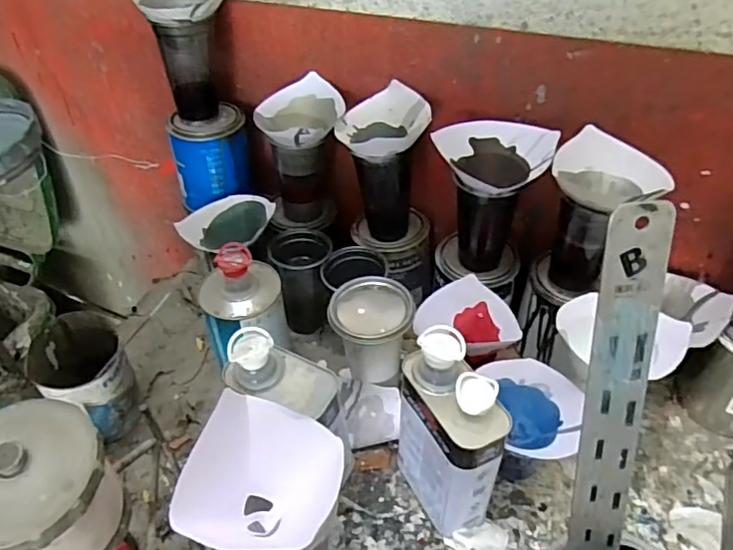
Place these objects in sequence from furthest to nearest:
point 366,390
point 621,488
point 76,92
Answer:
point 76,92 > point 366,390 > point 621,488

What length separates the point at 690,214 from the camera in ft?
2.24

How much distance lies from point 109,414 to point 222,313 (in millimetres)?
185

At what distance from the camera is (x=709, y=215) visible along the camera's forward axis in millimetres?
679

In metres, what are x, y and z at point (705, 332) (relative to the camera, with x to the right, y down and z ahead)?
(0.385, 0.065, 0.673)

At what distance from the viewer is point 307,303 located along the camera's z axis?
0.80 meters

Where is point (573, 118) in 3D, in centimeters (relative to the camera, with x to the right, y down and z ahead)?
(23.5, -17.9, 66.2)

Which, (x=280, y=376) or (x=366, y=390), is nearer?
(x=280, y=376)

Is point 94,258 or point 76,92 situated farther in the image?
point 94,258

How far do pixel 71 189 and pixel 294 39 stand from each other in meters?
0.65

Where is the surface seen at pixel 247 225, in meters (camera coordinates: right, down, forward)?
(-0.168, -0.069, 0.789)

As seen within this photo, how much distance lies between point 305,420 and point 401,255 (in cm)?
37.8

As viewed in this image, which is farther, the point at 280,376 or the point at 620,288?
the point at 280,376

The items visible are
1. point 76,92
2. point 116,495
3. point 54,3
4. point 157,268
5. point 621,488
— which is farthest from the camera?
point 157,268

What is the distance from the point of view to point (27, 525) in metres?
0.35

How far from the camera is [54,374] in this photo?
26.88 inches

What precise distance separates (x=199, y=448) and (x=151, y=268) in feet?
2.86

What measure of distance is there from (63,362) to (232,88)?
432 millimetres

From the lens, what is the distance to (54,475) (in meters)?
0.36

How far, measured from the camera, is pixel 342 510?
2.114ft

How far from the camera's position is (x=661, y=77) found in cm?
60.1

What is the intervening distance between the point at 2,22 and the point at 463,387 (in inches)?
35.94

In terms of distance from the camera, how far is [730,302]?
0.68 m
